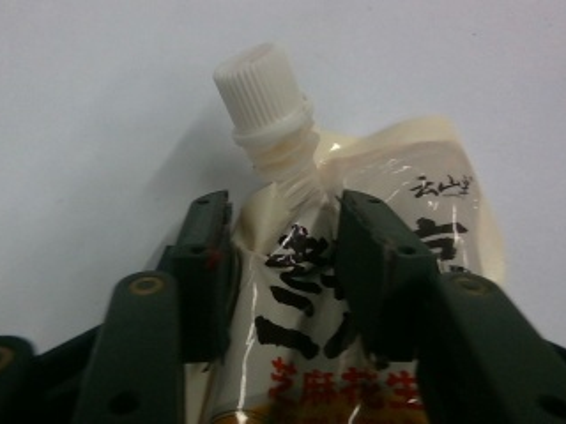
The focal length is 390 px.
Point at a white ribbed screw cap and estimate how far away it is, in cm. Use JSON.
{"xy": [269, 106], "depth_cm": 8.5}
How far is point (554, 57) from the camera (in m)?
0.135
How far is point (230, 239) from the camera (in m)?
0.088
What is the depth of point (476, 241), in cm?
8.9
